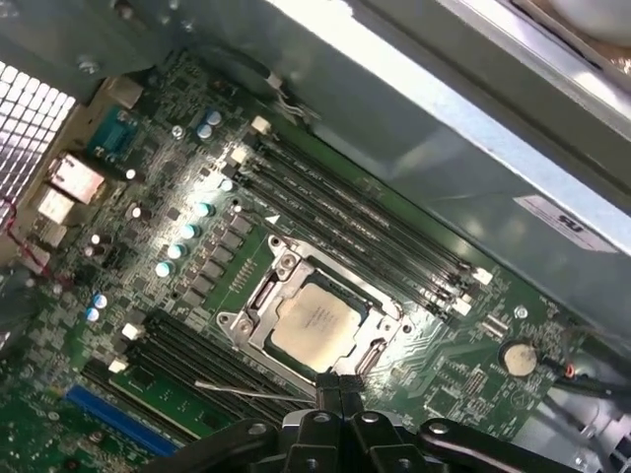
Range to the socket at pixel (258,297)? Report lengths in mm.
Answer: ~231 mm
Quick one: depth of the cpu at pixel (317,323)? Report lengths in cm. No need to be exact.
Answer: ~23 cm
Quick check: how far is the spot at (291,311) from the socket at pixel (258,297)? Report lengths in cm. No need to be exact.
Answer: ~2 cm
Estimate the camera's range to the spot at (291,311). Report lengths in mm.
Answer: ~229 mm
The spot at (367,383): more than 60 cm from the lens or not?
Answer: no
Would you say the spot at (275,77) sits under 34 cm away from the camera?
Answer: yes
